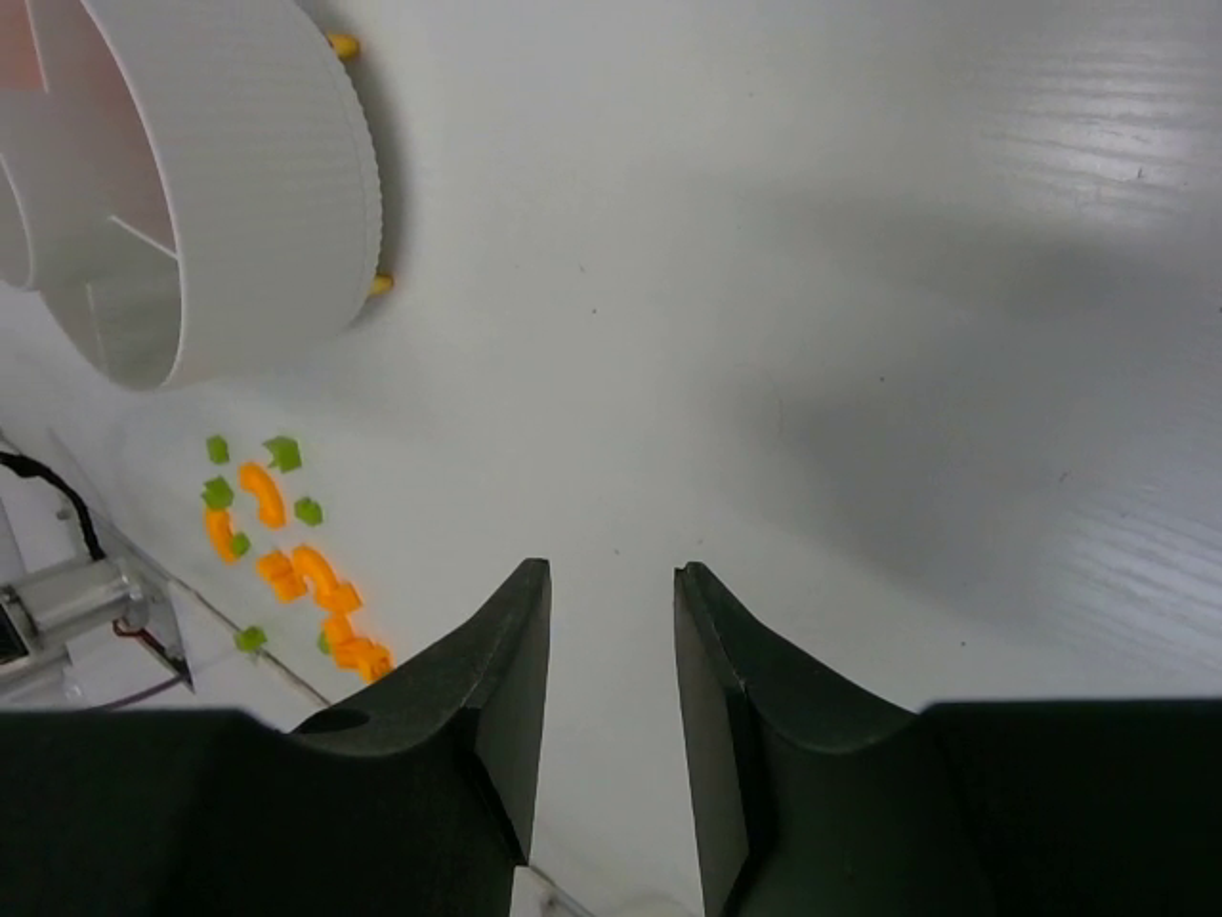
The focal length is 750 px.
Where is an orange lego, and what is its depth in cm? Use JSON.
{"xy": [256, 482], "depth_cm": 44.9}
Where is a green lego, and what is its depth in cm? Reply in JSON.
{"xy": [287, 453], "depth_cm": 41.5}
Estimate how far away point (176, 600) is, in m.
0.62
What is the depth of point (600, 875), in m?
0.39
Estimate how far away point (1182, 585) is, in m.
0.18
